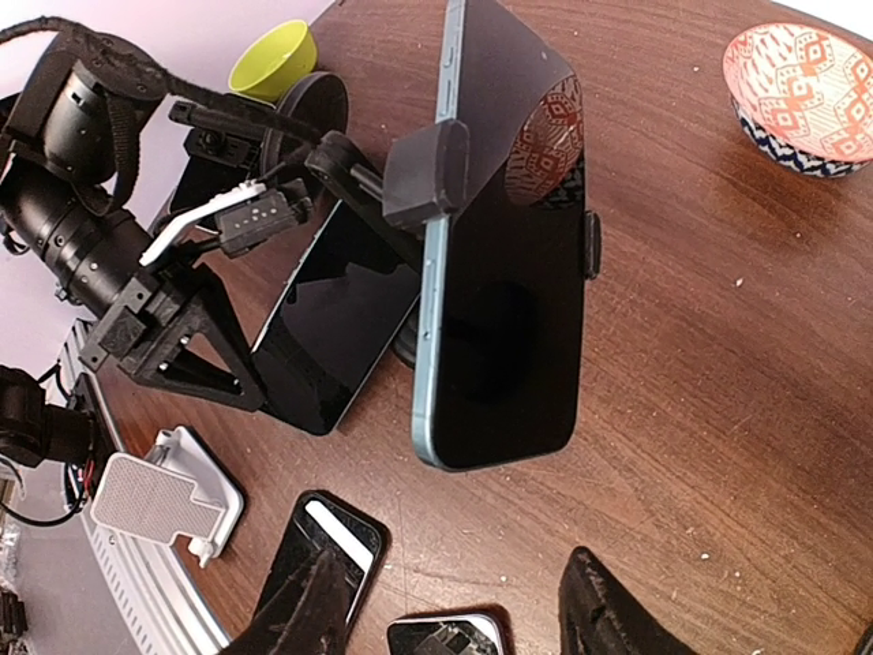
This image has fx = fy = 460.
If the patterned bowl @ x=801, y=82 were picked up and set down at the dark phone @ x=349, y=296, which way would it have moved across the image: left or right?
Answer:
left
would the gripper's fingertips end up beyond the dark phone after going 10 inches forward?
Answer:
yes
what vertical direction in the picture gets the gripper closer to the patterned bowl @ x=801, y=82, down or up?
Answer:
up
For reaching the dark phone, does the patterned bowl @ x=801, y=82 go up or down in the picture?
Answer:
down
